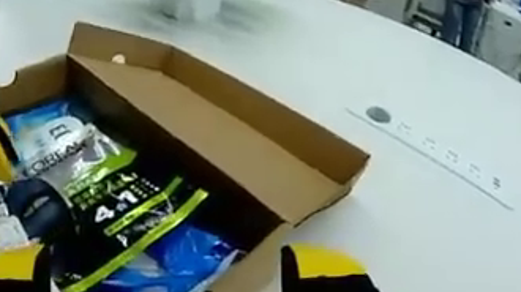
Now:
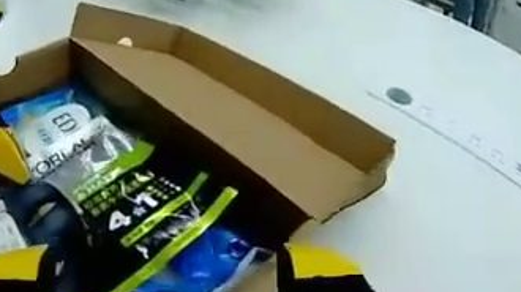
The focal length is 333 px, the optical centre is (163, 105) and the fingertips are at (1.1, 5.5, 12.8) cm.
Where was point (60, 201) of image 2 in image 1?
[53, 195]
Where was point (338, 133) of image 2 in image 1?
[315, 147]
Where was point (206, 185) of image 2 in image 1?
[180, 187]
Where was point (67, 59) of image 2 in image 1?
[64, 74]
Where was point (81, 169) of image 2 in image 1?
[72, 169]
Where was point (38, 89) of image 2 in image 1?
[35, 101]
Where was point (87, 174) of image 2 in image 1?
[78, 173]
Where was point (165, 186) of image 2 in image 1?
[146, 186]
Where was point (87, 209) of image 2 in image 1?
[76, 203]
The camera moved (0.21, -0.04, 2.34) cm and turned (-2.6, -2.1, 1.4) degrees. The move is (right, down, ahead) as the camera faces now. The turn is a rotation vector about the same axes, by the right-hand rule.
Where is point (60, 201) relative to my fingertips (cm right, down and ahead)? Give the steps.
In image 1: (53, 195)
Lens distortion: too large to triangulate
Estimated depth ≈ 21.3 cm
Right of the camera ≈ -7.0 cm
Down from the camera ≈ 6.6 cm
From the fingertips = (right, down, depth) - fingertips = (-7.0, 6.6, 21.3) - (1.1, 5.5, 12.8) = (-8.1, 1.1, 8.5) cm
Between the fingers? no
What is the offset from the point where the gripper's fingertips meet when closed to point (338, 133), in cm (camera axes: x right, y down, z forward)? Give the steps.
In image 1: (315, 147)
Lens distortion: too large to triangulate
Estimated depth ≈ 27.6 cm
Right of the camera ≈ 16.1 cm
Down from the camera ≈ 2.6 cm
From the fingertips = (right, down, depth) - fingertips = (16.1, 2.6, 27.6) - (1.1, 5.5, 12.8) = (15.0, -2.9, 14.8) cm
Between the fingers? no
